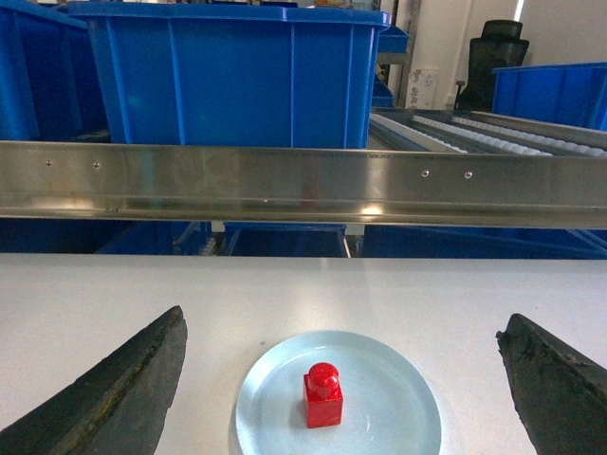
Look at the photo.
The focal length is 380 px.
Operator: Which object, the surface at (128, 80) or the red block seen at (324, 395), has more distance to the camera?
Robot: The farther one is the surface at (128, 80).
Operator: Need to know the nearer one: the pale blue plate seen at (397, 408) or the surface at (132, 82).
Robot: Closer: the pale blue plate seen at (397, 408)
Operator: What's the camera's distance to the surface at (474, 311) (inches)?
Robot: Estimated at 19.5in.
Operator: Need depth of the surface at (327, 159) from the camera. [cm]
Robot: Somewhere near 46.8cm.
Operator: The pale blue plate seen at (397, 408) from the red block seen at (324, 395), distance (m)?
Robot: I get 0.080m.
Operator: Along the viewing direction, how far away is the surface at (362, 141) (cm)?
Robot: About 48.7cm from the camera.
